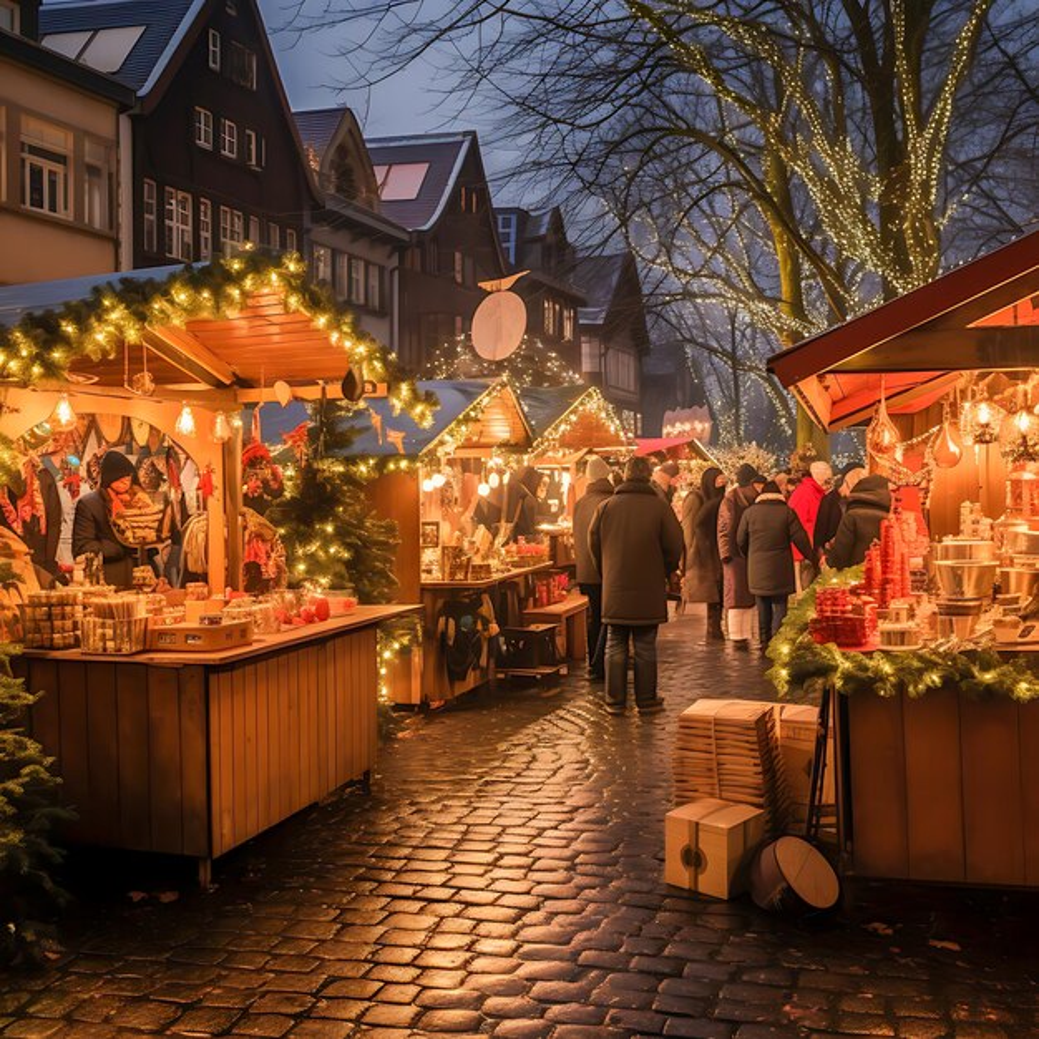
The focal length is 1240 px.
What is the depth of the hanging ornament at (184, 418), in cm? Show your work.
Edges: (185, 404), (185, 436)
Real size ≈ 21.6 cm
Size in pixels = 436 - 404 = 32 px
Distance from the camera = focal length × real size / size in pixels = 1240 × 21.6 / 32 = 837.0 cm
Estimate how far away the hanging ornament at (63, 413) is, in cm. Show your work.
Edges: (59, 397), (72, 428)
Real size ≈ 18.1 cm
Size in pixels = √((72 - 59)² + (428 - 397)²) = 34 px
Distance from the camera = focal length × real size / size in pixels = 1240 × 18.1 / 34 = 660.1 cm
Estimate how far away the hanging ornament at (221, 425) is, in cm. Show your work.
Edges: (223, 412), (220, 442)
Real size ≈ 21.3 cm
Size in pixels = √((223 - 220)² + (442 - 412)²) = 30 px
Distance from the camera = focal length × real size / size in pixels = 1240 × 21.3 / 30 = 880.4 cm
